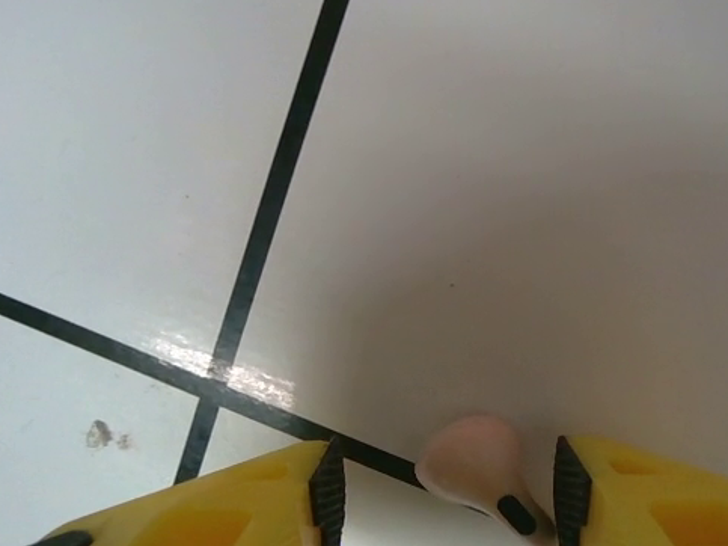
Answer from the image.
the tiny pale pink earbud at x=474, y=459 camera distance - 4 inches.
